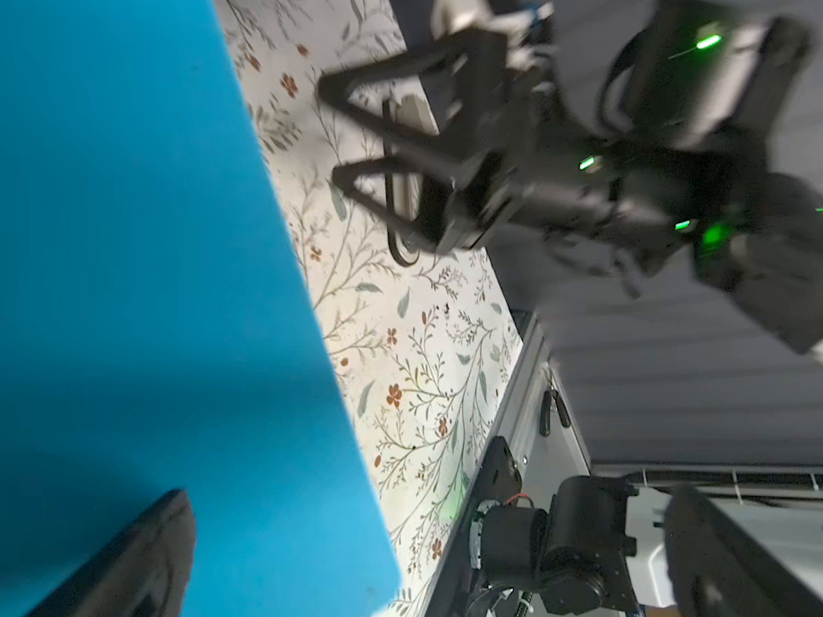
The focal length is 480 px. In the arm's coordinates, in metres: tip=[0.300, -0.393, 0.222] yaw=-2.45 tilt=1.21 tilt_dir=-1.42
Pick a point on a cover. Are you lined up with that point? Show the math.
Cover: at (5, 185)
Where the gripper would land if lowered straight down: (28, 509)
Error right in the image ≈ -0.070 m
Error up in the image ≈ 0.053 m
Image right, in the arm's axes = (cos(yaw), sin(yaw)) = (cos(-2.45), sin(-2.45)) = (-0.770, -0.638)
Image up, in the arm's axes = (-sin(yaw), cos(yaw)) = (0.638, -0.770)
Move = error right * image right + error up * image up = -0.070 * (-0.770, -0.638) + 0.053 * (0.638, -0.770) = (0.088, 0.004) m
New position = tip + move = (0.300, -0.393) + (0.088, 0.004) = (0.388, -0.389) m
Length of the move = sqrt(0.088^2 + 0.004^2) = 0.088 m
Lined up (within 0.02 m)? 0.088 >= 0.02, so no
